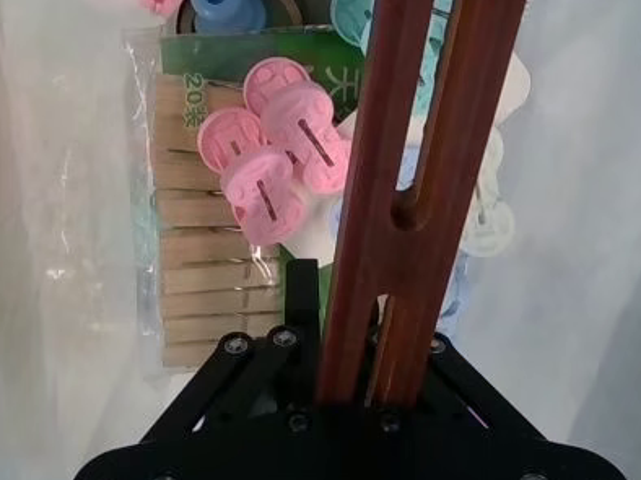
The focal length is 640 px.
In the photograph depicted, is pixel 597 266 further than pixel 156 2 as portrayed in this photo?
Yes

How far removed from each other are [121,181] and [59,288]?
78 millimetres

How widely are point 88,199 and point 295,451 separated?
219 millimetres

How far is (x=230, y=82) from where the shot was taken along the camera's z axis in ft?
0.813

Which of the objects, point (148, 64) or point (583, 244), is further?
point (583, 244)

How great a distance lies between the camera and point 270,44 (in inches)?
9.58

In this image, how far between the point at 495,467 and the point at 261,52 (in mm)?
179

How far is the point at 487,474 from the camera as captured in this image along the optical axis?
11.5 cm

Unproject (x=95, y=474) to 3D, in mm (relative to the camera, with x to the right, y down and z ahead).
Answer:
(-40, 41, 112)

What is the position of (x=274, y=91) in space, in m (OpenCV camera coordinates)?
(-0.018, -0.057, 0.241)

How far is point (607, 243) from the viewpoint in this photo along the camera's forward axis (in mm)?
304

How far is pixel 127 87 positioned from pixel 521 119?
0.168m

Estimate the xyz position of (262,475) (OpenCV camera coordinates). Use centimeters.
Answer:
(-1.0, 4.1, 11.3)

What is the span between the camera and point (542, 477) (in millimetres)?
115

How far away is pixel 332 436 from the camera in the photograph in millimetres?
121

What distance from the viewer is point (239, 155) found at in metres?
0.246

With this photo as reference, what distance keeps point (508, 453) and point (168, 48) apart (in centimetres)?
19.2

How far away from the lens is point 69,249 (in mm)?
317

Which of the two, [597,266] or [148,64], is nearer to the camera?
[148,64]

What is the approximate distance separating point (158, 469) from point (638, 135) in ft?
0.814

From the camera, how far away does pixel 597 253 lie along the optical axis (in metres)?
0.307
